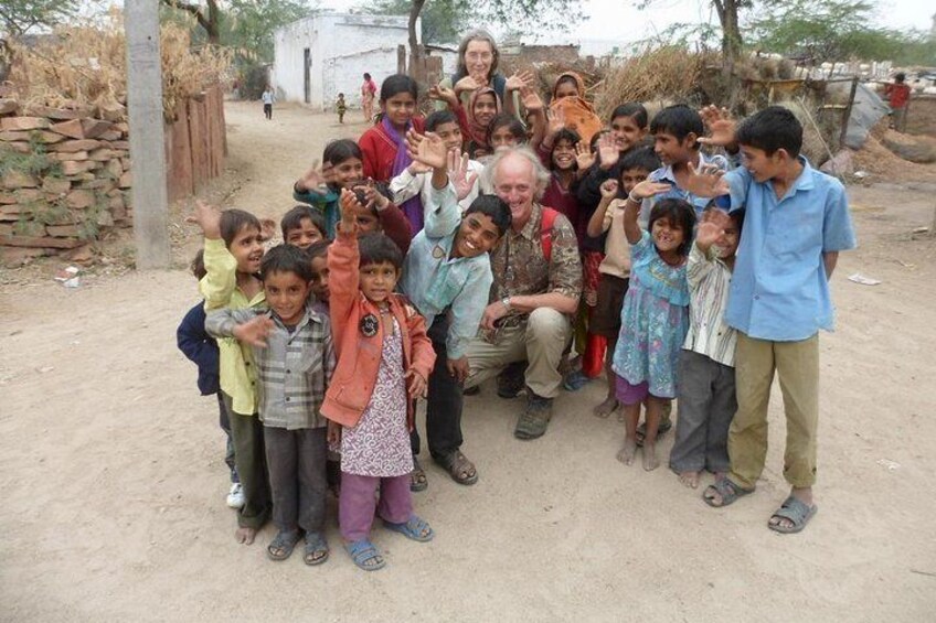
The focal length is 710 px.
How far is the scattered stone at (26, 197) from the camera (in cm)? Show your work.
Edges: (12, 197), (42, 193)
True size ≈ 29.9 cm
Size in pixels = √((42 − 12)² + (197 − 193)²) = 30 px
Depth = focal length × true size / size in pixels = 710 × 29.9 / 30 = 707.6 cm
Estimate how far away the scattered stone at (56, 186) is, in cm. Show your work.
Edges: (40, 184), (71, 186)
True size ≈ 30.4 cm
Size in pixels = √((71 − 40)² + (186 − 184)²) = 31 px
Depth = focal length × true size / size in pixels = 710 × 30.4 / 31 = 696.3 cm
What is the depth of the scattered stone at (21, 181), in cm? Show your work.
Edges: (0, 181), (37, 181)
True size ≈ 37.0 cm
Size in pixels = 37 − 0 = 37 px
Depth = focal length × true size / size in pixels = 710 × 37.0 / 37 = 710.0 cm
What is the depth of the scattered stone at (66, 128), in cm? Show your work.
Edges: (50, 128), (83, 125)
True size ≈ 33.5 cm
Size in pixels = √((83 − 50)² + (128 − 125)²) = 33 px
Depth = focal length × true size / size in pixels = 710 × 33.5 / 33 = 720.8 cm
